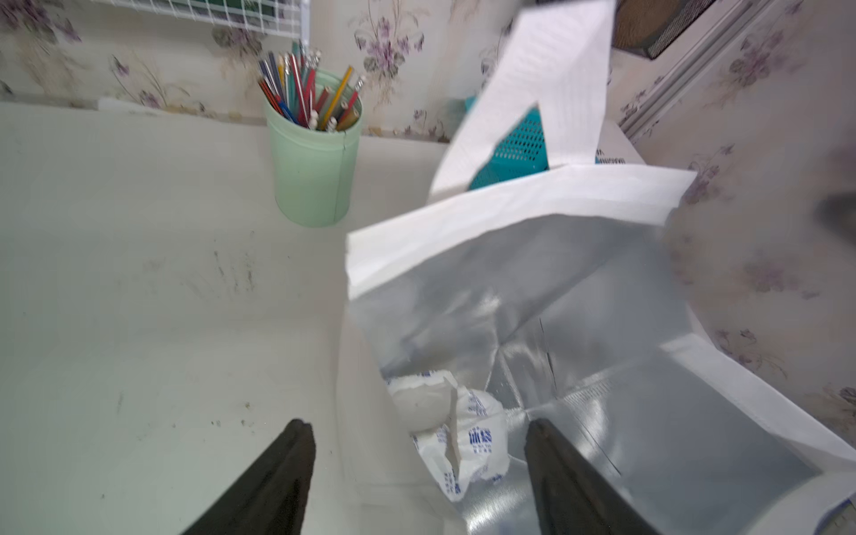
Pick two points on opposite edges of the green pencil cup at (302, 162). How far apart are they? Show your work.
Physical size ≈ 9.6 cm
Edges: (273, 163), (355, 162)
Size in the image = √((355 - 273)² + (163 - 162)²) = 82 px
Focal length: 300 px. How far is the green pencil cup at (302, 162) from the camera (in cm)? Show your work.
Distance = focal length × physical size / size in the image = 300 × 9.6 / 82 = 35.1 cm
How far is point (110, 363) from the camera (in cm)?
29.4
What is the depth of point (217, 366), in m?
0.320
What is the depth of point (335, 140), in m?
0.318
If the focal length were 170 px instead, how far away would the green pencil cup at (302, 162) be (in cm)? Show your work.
Distance = focal length × physical size / size in the image = 170 × 9.6 / 82 = 19.9 cm
